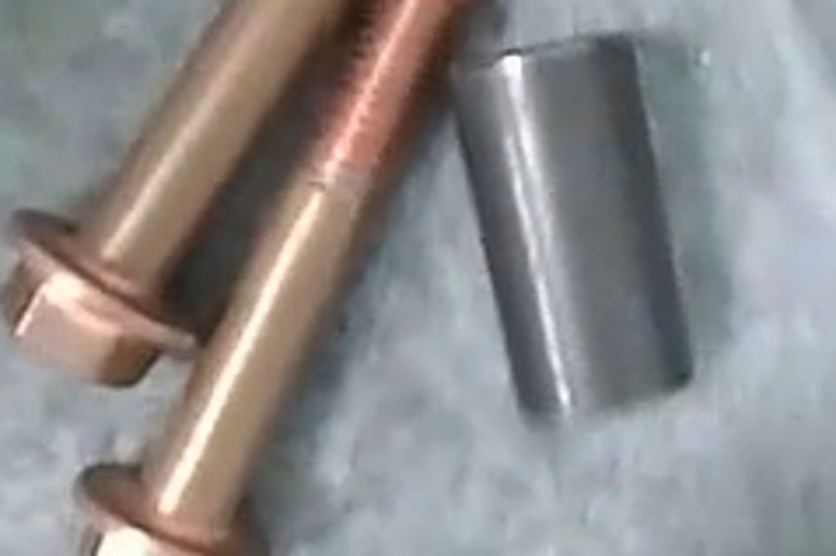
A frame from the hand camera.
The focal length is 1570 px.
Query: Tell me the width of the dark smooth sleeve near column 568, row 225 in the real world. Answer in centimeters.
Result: About 1.8 centimeters
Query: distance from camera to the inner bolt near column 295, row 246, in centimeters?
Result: About 15.3 centimeters
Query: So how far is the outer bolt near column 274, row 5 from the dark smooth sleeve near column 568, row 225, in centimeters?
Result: About 3.4 centimeters
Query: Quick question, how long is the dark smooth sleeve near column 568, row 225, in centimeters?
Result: About 3.5 centimeters
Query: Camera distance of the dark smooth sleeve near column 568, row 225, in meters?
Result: About 0.149 meters
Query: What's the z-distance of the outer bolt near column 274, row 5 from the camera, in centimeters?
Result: About 14.8 centimeters
